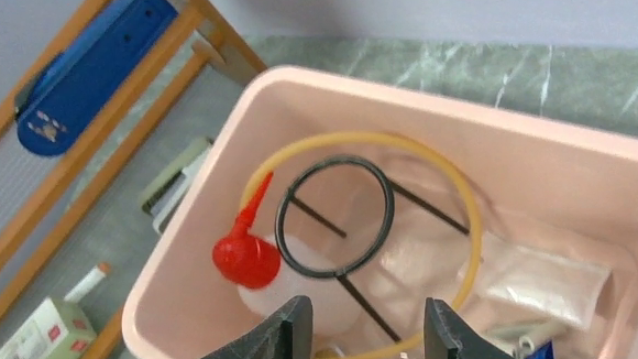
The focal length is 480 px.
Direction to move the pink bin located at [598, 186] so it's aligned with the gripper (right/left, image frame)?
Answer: left
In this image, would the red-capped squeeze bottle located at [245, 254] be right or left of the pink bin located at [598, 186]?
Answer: left
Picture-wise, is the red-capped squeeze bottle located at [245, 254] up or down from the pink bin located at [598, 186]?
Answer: down
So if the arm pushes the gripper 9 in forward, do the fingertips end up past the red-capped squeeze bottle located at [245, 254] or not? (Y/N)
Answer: Y
